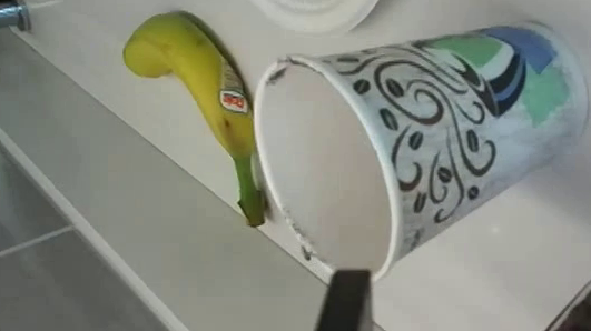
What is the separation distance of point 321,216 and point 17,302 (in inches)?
14.14

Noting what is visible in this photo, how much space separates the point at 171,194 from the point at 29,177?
143 millimetres

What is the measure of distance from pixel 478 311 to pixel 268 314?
167 millimetres

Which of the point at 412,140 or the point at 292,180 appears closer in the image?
the point at 412,140

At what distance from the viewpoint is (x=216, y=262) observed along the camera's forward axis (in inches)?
24.22

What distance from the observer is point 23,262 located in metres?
0.651

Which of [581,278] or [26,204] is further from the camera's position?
[26,204]

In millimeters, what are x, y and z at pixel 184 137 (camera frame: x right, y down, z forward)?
(-90, -23, 708)

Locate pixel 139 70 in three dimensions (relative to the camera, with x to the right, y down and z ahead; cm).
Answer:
(-11.6, -7.2, 66.5)

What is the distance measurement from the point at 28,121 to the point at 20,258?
230 millimetres

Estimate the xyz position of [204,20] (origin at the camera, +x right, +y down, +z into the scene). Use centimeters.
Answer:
(-6.1, -10.1, 59.8)

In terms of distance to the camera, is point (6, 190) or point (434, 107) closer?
point (434, 107)

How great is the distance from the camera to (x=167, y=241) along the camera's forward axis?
645 mm

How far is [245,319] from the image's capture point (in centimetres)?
55.4

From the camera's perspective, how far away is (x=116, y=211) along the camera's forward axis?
27.22 inches

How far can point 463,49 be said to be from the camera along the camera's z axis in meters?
0.298

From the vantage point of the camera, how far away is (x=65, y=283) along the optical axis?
0.620 m

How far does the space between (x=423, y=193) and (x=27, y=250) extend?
1.539 feet

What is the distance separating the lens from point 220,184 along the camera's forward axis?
26.58 inches

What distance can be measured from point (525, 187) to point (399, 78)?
0.421 ft

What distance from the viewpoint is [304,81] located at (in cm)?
30.1

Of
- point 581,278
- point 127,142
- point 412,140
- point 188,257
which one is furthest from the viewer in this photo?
point 127,142

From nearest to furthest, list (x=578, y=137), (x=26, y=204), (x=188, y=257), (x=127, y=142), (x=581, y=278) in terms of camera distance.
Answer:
(x=578, y=137) < (x=581, y=278) < (x=188, y=257) < (x=26, y=204) < (x=127, y=142)
